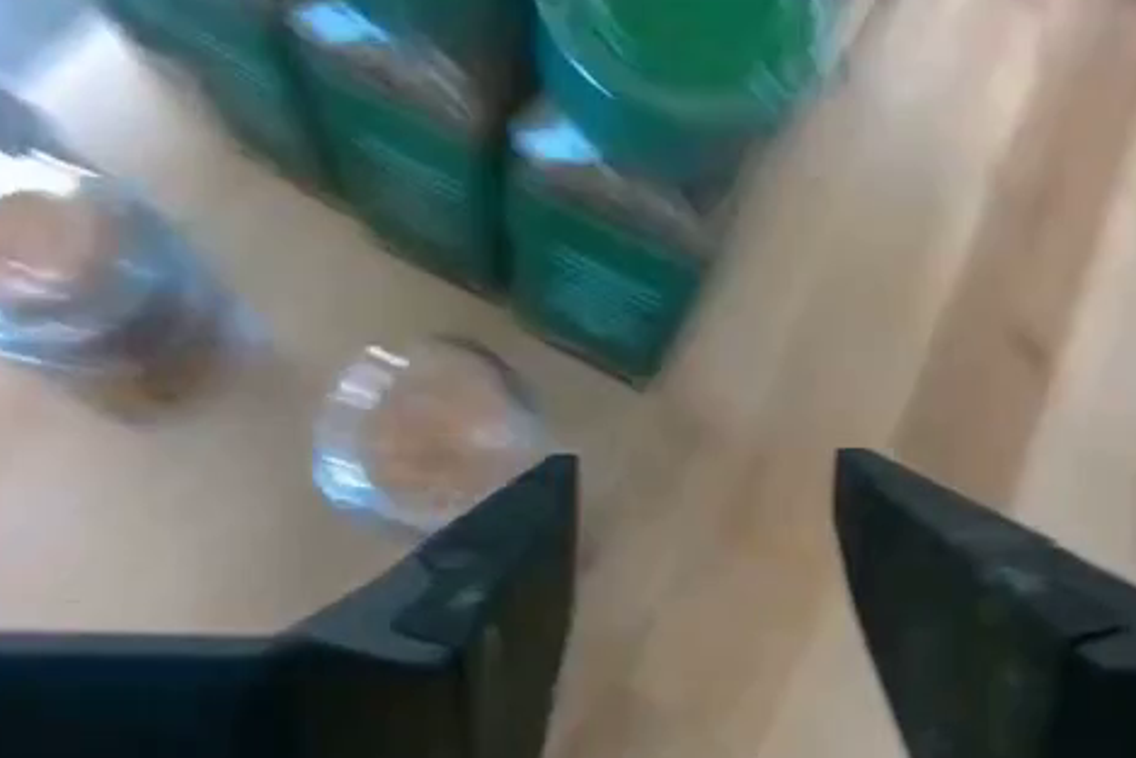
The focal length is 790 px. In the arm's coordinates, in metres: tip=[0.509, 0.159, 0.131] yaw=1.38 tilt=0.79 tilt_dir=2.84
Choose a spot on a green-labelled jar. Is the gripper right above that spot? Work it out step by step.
Green-labelled jar: pixel (614, 243)
Spot straight below the gripper: (617, 603)
Offset right in the picture ≈ -0.011 m
Offset up in the picture ≈ 0.044 m
Picture right, in the arm's axes = (cos(yaw), sin(yaw)) = (cos(1.38), sin(1.38)) = (0.190, 0.982)
Picture up, in the arm's axes = (-sin(yaw), cos(yaw)) = (-0.982, 0.190)
Move = offset right × picture right + offset up × picture up = -0.011 × (0.190, 0.982) + 0.044 × (-0.982, 0.190) = (-0.045, -0.002) m
Target = tip + move = (0.509, 0.159) + (-0.045, -0.002) = (0.464, 0.157) m
Length of the move = √((-0.045)² + (-0.002)²) = 0.045 m
Lined up (within 0.02 m)? 0.045 ≥ 0.02, so no
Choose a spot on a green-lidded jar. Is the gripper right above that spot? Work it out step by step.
Green-lidded jar: pixel (684, 3)
Spot straight below the gripper: (617, 603)
Offset right in the picture ≈ -0.003 m
Offset up in the picture ≈ 0.066 m
Picture right, in the arm's axes = (cos(yaw), sin(yaw)) = (cos(1.38), sin(1.38)) = (0.190, 0.982)
Picture up, in the arm's axes = (-sin(yaw), cos(yaw)) = (-0.982, 0.190)
Move = offset right × picture right + offset up × picture up = -0.003 × (0.190, 0.982) + 0.066 × (-0.982, 0.190) = (-0.065, 0.010) m
Target = tip + move = (0.509, 0.159) + (-0.065, 0.010) = (0.444, 0.169) m
Length of the move = √((-0.065)² + 0.010²) = 0.066 m
Lined up (within 0.02 m)? 0.066 ≥ 0.02, so no
